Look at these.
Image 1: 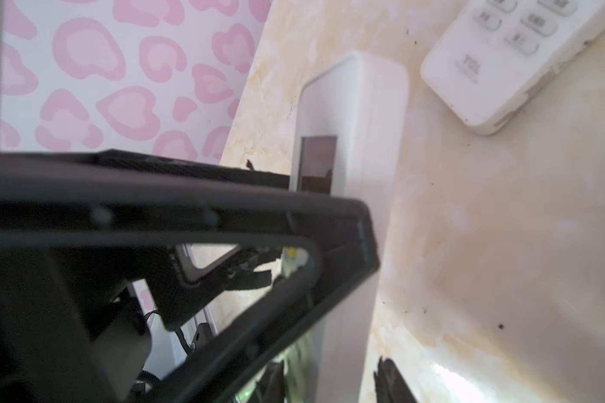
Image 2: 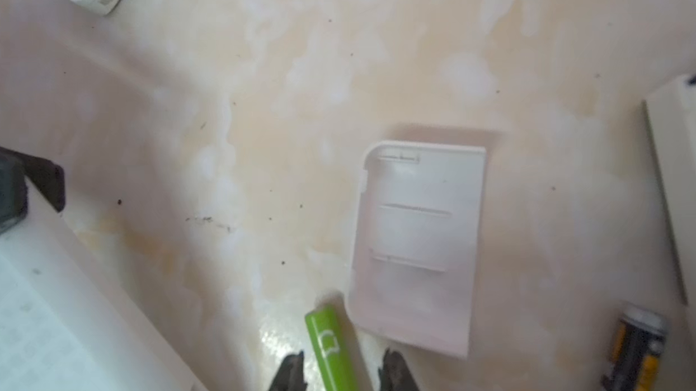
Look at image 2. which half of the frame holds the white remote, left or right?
Left
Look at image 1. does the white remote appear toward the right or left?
Right
